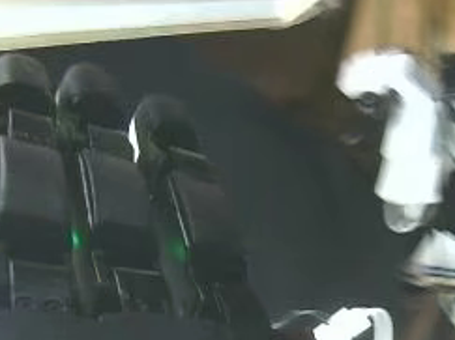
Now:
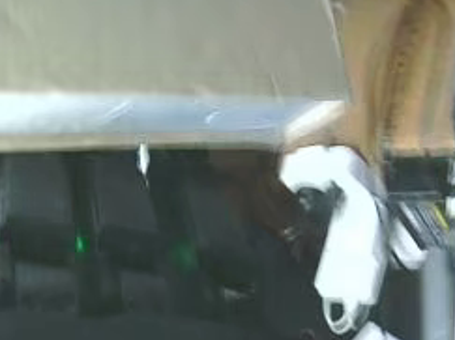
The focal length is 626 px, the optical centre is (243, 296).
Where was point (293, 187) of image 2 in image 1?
[349, 94]
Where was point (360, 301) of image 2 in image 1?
[422, 202]
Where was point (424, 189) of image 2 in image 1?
out of view
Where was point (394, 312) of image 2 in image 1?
out of view
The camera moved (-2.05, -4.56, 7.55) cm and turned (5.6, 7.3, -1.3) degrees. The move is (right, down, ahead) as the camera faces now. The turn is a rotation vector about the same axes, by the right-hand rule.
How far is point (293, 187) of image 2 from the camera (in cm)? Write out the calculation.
Match in image 1: (349, 94)
Lens distortion: small
With the camera's turn undone = (349, 94) rotated by (-5.6, -7.3, 1.3) degrees = (270, 163)
Shift in y = 163 - 187 = -24 px
Pixels from centre = 163 - 296 = -133 px
Depth = (focal length * move down - pixels from centre * move ahead) / shift = (626 * (-4.56) - (-133) * 7.55) / (-24) = (-2854.56 - (-1004.15)) / (-24) = -1850.41 / (-24) = 77.1 cm
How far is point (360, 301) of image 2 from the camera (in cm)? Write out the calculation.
Match in image 1: (422, 202)
Lens distortion: small
With the camera's turn undone = (422, 202) rotated by (-5.6, -7.3, 1.3) degrees = (338, 269)
Shift in y = 269 - 301 = -32 px
Pixels from centre = 269 - 296 = -27 px
Depth = (focal length * move down - pixels from centre * move ahead) / shift = (626 * (-4.56) - (-27) * 7.55) / (-32) = (-2854.56 - (-203.85)) / (-32) = -2650.71 / (-32) = 82.8 cm
